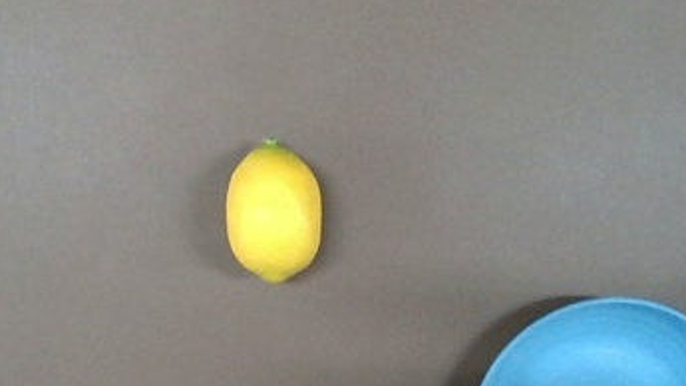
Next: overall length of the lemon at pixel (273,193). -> ~9.0 centimeters
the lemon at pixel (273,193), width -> ~5.9 centimeters
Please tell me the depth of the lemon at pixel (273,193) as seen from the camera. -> ~48.0 centimeters
